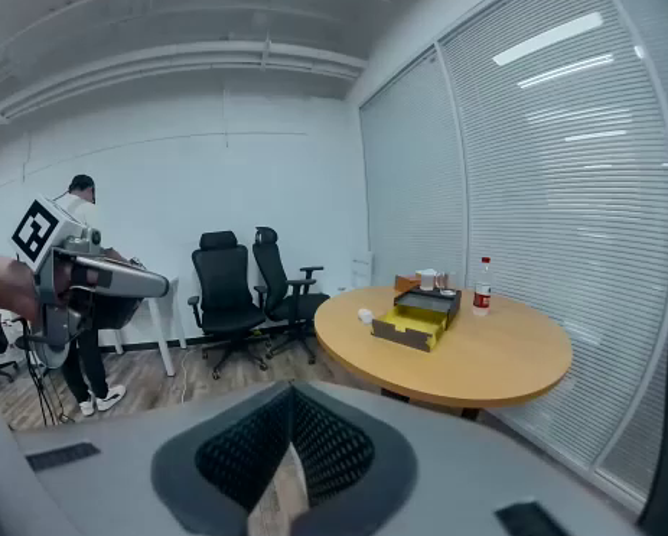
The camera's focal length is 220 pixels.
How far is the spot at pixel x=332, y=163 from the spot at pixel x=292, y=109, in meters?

0.76 meters

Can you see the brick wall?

no

